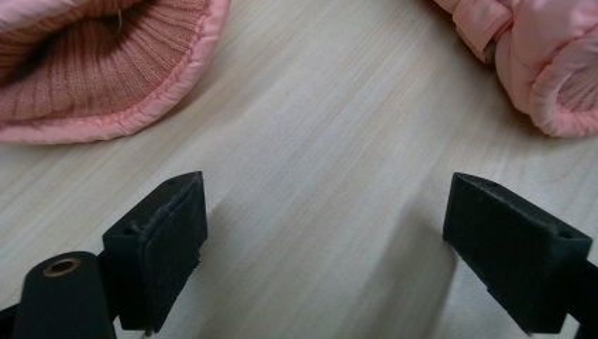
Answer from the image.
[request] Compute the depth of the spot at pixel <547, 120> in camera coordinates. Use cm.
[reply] 11.0 centimetres
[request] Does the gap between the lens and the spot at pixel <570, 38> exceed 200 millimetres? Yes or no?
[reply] No
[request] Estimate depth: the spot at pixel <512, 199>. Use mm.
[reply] 71 millimetres
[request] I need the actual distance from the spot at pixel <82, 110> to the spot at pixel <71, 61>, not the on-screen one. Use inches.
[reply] 0.7 inches
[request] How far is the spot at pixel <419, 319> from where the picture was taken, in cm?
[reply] 9.4 centimetres
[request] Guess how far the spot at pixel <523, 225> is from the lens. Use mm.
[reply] 65 millimetres
